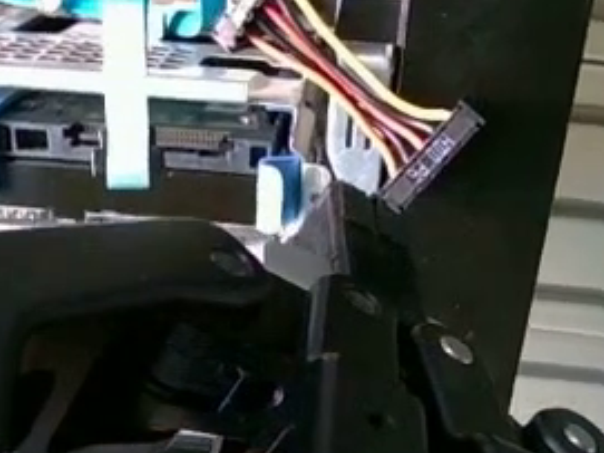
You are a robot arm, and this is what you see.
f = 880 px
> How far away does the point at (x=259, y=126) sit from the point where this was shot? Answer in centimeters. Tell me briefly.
The estimated depth of the point at (x=259, y=126) from the camera is 21.3 cm.
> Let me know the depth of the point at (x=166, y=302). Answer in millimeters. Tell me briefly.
Relative to the camera, the point at (x=166, y=302) sits at a depth of 108 mm.
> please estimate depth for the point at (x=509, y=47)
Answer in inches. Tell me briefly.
From the lens, the point at (x=509, y=47) is about 7.0 in away.
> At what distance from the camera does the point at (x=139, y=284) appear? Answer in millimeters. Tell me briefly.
Measured from the camera, the point at (x=139, y=284) is 105 mm away.
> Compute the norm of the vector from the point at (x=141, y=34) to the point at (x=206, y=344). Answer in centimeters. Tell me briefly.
Straight-line distance, the point at (x=141, y=34) to the point at (x=206, y=344): 7.6 cm.
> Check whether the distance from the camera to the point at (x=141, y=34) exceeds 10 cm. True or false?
true
